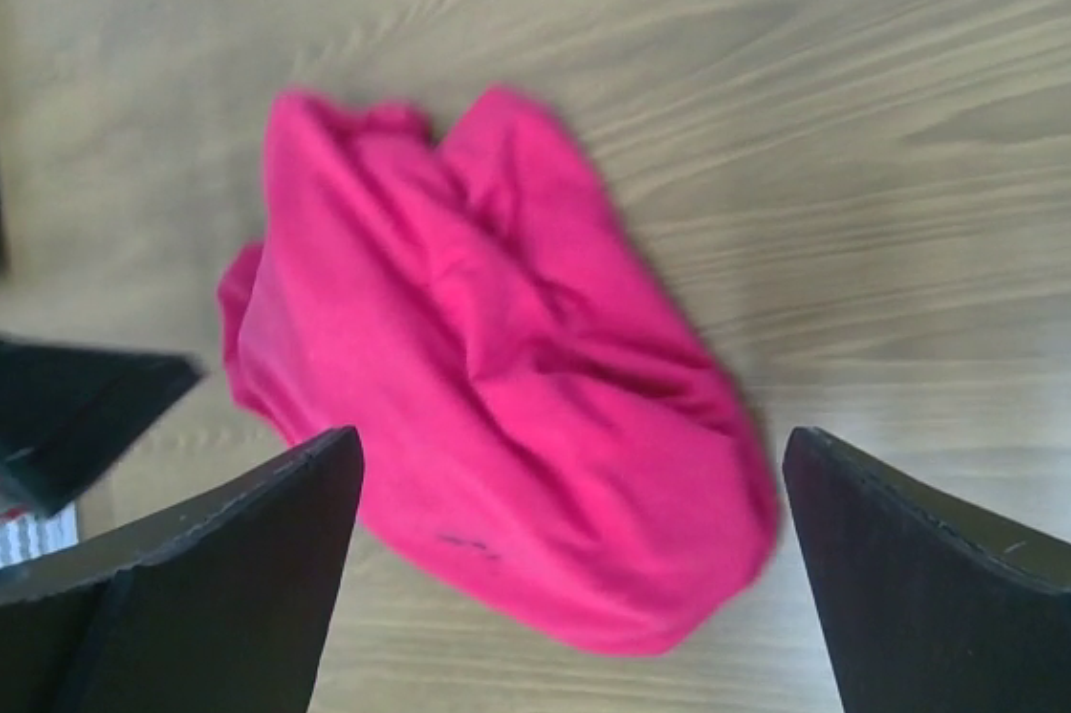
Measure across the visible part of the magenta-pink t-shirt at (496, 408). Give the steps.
True size ≈ 32.4 cm
Edge pixels: (287, 94), (659, 652)
Apparent size = sqrt((659 - 287)^2 + (652 - 94)^2) = 671 px
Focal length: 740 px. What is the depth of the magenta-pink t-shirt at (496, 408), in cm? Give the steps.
Distance from the camera = focal length * true size / apparent size = 740 * 32.4 / 671 = 35.7 cm
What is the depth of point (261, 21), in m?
0.440
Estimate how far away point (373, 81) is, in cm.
40.1
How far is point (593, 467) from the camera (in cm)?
32.0
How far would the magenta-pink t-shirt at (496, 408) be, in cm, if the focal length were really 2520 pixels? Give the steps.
Distance from the camera = focal length * true size / apparent size = 2520 * 32.4 / 671 = 121.7 cm
